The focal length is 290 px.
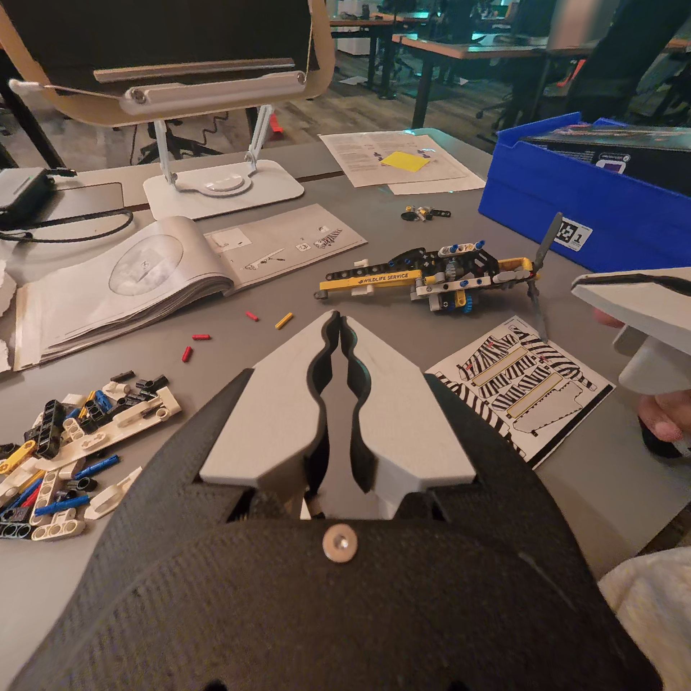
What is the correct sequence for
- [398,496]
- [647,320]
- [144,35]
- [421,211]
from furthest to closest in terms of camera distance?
[421,211]
[144,35]
[647,320]
[398,496]

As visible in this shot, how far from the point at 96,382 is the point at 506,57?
2.612 m

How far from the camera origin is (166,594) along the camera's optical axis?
0.145ft

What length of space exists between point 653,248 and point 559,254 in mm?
93

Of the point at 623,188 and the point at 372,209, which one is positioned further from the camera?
the point at 372,209

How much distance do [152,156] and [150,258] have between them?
239.3cm

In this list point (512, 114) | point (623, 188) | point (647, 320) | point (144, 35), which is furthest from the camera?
point (512, 114)

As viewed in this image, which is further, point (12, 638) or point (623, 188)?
point (623, 188)

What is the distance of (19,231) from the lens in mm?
360

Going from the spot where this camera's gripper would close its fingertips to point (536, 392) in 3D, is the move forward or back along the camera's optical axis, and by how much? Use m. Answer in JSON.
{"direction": "forward", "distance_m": 0.099}

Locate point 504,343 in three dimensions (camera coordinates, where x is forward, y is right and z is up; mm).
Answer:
(286, 157, 2)

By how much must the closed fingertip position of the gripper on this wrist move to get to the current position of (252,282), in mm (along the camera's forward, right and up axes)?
(170, -103, 56)

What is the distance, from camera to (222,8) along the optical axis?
0.989 feet

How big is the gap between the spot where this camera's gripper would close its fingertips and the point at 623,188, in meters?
0.355

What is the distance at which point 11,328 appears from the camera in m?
0.275

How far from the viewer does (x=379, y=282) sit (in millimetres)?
291

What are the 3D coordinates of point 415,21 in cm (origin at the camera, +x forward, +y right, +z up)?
(335.5, 81.0, 374.6)

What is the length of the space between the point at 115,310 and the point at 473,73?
100.31 inches

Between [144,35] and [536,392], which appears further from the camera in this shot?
[144,35]

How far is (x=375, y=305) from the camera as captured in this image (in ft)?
1.032

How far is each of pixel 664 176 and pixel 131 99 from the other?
54.9cm

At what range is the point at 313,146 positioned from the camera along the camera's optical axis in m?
0.610

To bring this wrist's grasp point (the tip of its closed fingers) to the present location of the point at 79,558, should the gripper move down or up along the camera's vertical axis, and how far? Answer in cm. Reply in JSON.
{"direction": "down", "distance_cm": 13.9}

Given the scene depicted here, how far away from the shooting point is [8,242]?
0.360 meters

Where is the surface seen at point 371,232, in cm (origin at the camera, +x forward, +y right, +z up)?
(40.7, 3.6, 15.8)

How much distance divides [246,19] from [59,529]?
19.33 inches

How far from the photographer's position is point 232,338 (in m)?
0.278
